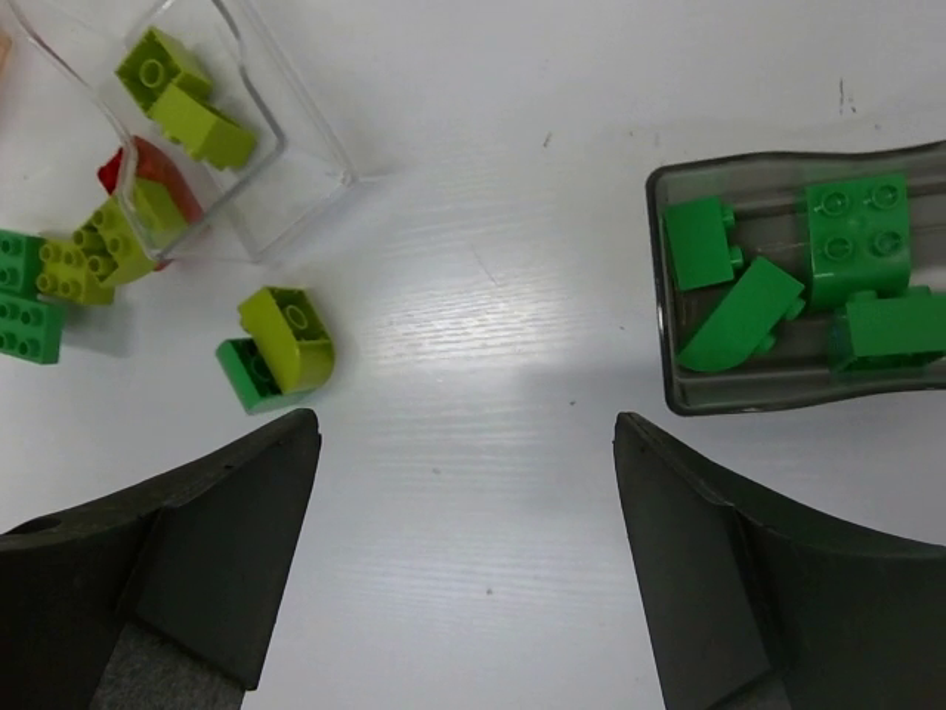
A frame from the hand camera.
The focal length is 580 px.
Input: To move the yellow-green lego at pixel (x=281, y=318) to the centre of the picture, should it be slid left or right?
Output: right
Input: In a right-to-left scan of the image, is the green brick at pixel (x=763, y=299) met before or after the midpoint?
Output: before
Input: Measured horizontally, which is nearer the right border of the photo: the yellow-green lego at pixel (x=281, y=318) or the green brick at pixel (x=763, y=299)?
Output: the green brick
